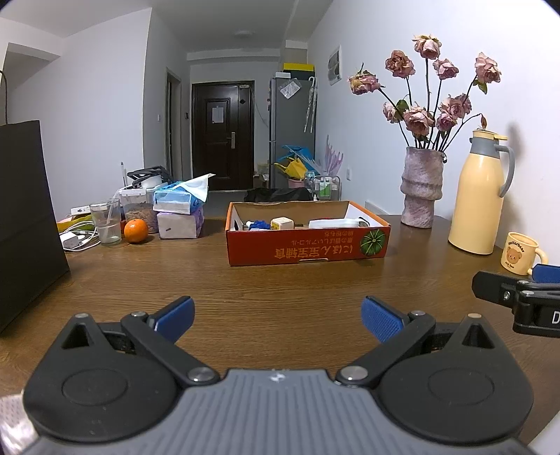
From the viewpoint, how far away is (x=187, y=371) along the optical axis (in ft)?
0.196

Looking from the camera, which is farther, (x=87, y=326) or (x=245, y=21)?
(x=245, y=21)

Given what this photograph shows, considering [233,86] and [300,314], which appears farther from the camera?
[233,86]

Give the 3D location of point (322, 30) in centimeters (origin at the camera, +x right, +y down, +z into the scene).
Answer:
(50.5, -237.3, 235.9)

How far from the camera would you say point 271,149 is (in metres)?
3.120

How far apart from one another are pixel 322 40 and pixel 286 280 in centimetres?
306.5

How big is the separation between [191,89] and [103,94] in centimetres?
235.2

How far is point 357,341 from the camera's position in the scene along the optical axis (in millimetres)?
297

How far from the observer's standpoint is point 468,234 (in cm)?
53.4

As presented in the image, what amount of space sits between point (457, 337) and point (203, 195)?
2.049 ft

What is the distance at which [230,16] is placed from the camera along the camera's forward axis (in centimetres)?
251.4

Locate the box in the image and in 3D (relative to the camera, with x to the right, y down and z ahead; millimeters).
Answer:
(308,241), at (55, 15, 485)

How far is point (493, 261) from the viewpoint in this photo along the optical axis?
19.05 inches

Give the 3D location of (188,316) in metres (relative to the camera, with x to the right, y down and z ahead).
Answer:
(-0.047, 0.043, 0.125)

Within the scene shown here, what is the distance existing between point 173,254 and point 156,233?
16.1cm

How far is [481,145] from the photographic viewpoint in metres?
0.478

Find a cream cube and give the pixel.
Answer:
(281, 223)

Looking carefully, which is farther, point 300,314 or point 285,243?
point 285,243

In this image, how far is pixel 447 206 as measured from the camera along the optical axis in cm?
90.5
